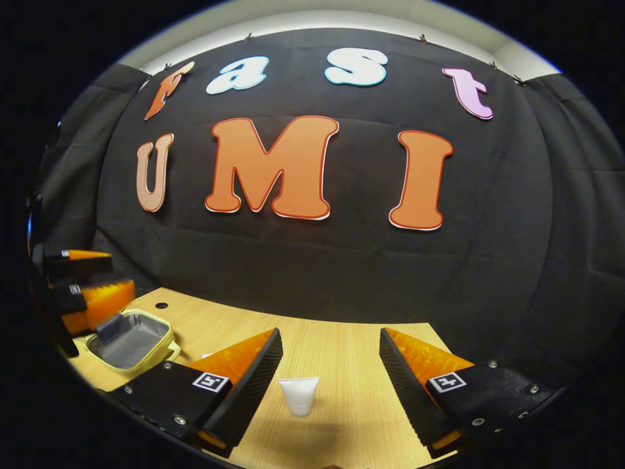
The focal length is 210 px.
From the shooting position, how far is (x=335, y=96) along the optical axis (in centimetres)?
45.9

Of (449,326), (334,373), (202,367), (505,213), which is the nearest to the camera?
(202,367)

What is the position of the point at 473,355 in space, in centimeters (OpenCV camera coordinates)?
(73.8, 64.1, 58.7)

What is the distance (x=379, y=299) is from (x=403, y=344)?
0.534 m

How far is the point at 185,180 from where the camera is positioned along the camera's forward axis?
0.562 metres

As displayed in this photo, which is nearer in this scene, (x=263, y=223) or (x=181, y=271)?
(x=263, y=223)

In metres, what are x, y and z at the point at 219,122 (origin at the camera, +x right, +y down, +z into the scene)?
(-0.288, -0.384, 0.505)

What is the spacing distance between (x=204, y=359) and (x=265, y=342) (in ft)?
0.150

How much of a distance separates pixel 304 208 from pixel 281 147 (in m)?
0.196

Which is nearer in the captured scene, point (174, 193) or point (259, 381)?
point (259, 381)

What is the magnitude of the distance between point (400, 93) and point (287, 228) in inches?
22.05

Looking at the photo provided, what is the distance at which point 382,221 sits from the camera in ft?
1.754

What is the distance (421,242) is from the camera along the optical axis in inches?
21.06

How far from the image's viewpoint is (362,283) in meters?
0.590

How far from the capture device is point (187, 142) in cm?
52.9

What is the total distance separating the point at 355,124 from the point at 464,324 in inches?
34.33

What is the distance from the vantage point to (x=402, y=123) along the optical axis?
1.493 ft

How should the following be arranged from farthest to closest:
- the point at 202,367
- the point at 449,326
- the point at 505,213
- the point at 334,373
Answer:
the point at 449,326 → the point at 505,213 → the point at 334,373 → the point at 202,367

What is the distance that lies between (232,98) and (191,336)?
83.4cm

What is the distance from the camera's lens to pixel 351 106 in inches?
18.17

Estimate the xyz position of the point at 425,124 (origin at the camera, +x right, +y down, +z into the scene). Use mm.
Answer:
(307, -355, 445)

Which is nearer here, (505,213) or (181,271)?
(505,213)

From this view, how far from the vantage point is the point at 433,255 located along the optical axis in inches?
21.25
